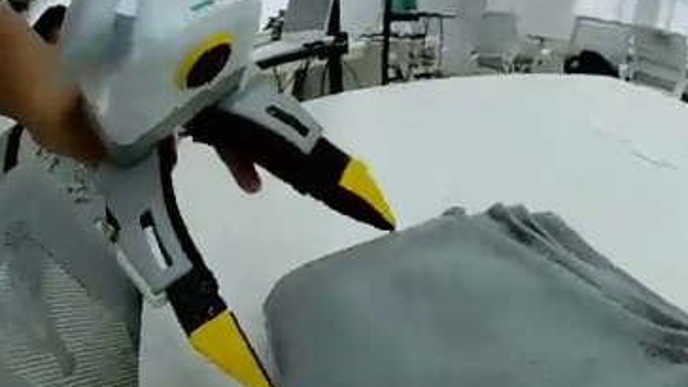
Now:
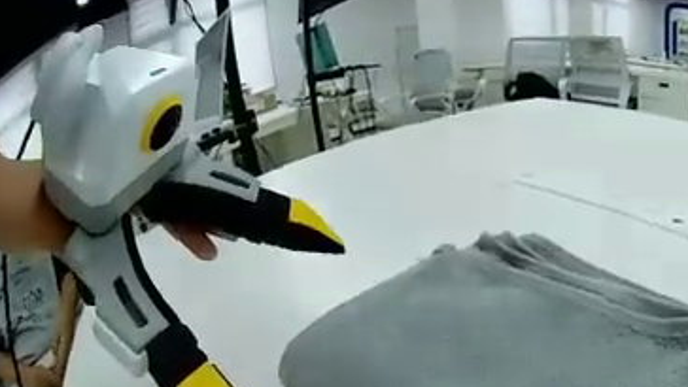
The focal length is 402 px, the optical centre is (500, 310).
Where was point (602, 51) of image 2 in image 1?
[664, 46]
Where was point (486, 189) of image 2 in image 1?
[575, 136]
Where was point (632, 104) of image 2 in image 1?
[685, 99]
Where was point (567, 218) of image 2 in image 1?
[641, 168]
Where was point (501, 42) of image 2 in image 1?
[569, 17]
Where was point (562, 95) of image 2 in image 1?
[620, 77]
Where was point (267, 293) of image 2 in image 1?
[398, 171]
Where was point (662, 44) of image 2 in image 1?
out of view
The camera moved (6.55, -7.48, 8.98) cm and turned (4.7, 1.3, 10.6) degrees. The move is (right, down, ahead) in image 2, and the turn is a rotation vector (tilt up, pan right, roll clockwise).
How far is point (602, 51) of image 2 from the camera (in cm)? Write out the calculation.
Match in image 1: (664, 46)
Lens distortion: too large to triangulate
Depth by eye ≈ 227.1 cm
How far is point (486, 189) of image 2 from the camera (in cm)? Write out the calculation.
Match in image 1: (575, 136)
Lens distortion: too large to triangulate
Depth by eye ≈ 44.6 cm
